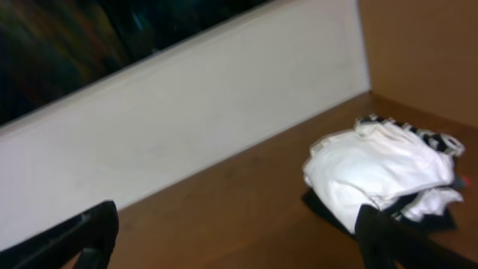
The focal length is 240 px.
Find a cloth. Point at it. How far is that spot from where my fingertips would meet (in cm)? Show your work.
Where the fingertips would meet: pixel (236, 222), depth ≈ 9.5 cm
Cloth: pixel (372, 164), depth ≈ 38.2 cm
Ahead = object depth - fingertip depth = 38.2 - 9.5 = 28.7 cm
Right of the fingertips ≈ 21.5 cm
Down from the fingertips ≈ 1.5 cm
Total distance = √(ahead² + right² + down²) = √(28.7² + 21.5² + 1.5²) = 35.9 cm
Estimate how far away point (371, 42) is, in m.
0.713
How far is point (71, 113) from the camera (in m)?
0.652
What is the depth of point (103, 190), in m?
0.756
